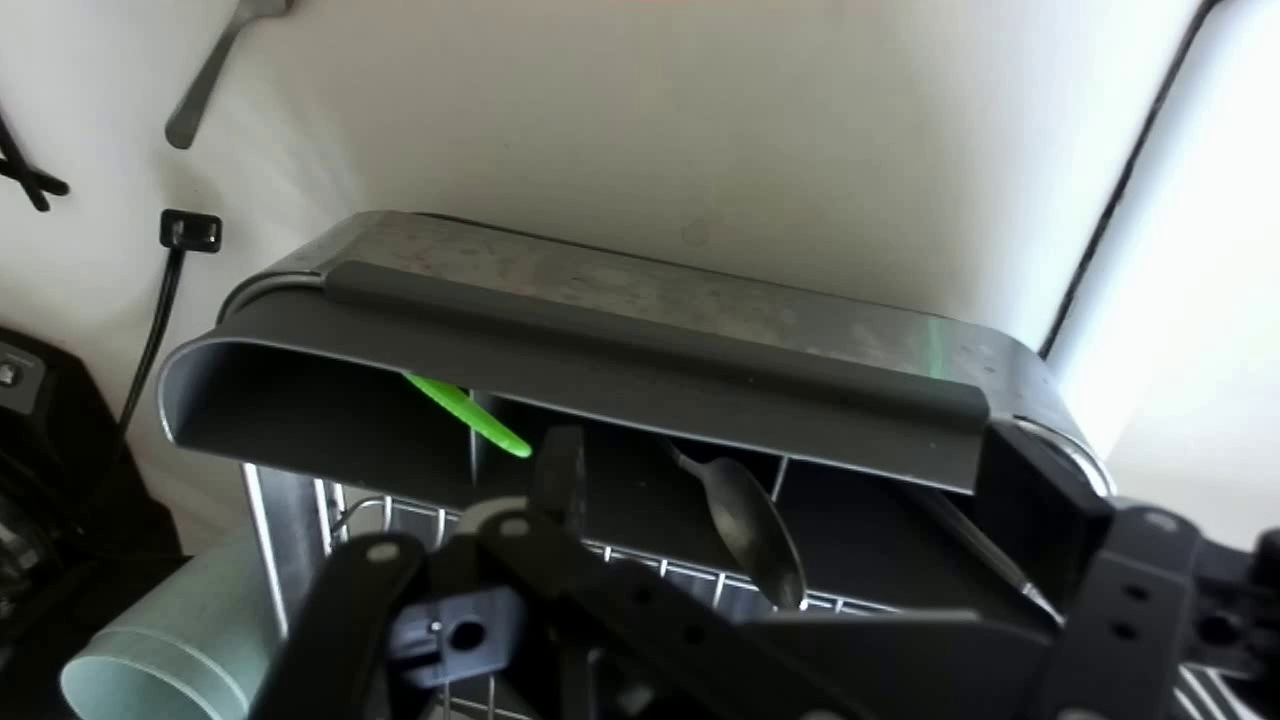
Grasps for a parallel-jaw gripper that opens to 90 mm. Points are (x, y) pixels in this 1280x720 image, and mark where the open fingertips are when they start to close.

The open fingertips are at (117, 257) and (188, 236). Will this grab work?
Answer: No

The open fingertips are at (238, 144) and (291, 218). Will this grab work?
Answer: No

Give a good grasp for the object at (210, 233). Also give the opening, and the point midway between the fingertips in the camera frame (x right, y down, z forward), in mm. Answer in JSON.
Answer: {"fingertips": [[175, 204], [254, 231]], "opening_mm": 44, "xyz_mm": [-220, -75, 375]}

